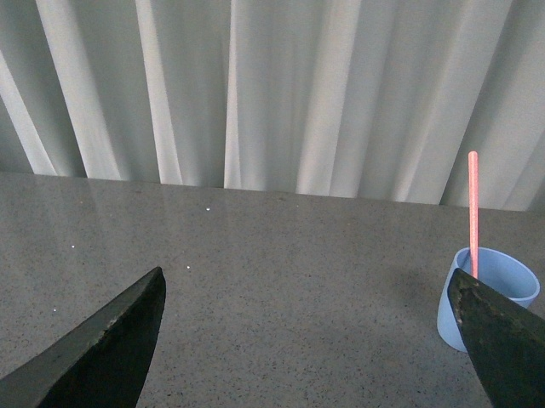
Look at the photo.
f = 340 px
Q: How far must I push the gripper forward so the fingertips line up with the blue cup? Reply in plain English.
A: Around 20.5 centimetres to go.
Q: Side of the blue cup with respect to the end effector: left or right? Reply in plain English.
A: Right!
